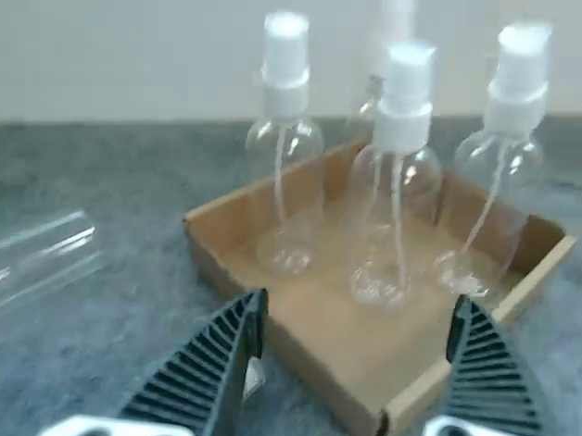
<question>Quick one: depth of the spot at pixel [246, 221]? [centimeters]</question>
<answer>26.8 centimeters.</answer>
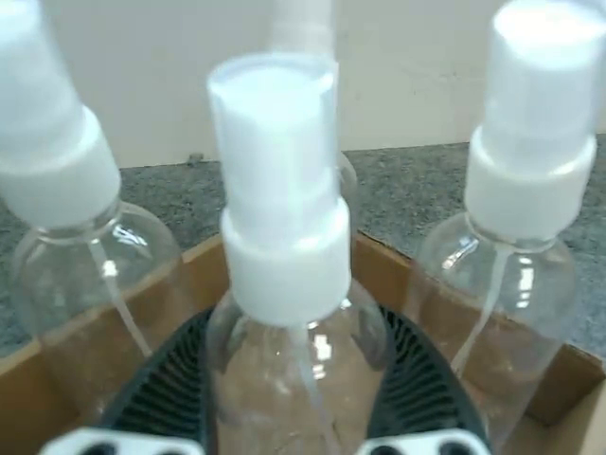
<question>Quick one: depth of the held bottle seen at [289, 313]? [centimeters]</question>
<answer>8.1 centimeters.</answer>
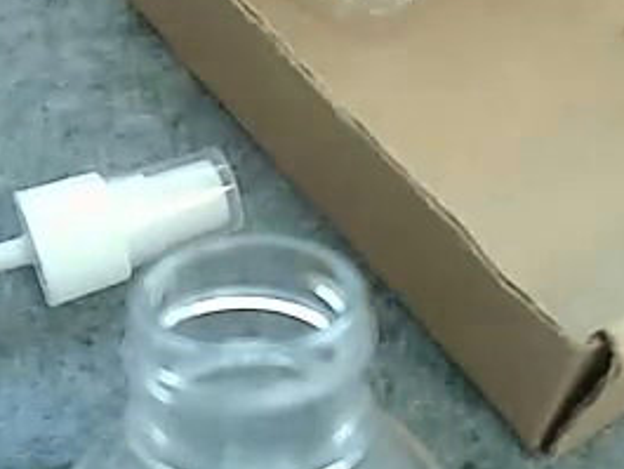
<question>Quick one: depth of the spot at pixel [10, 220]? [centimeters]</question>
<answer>21.8 centimeters.</answer>
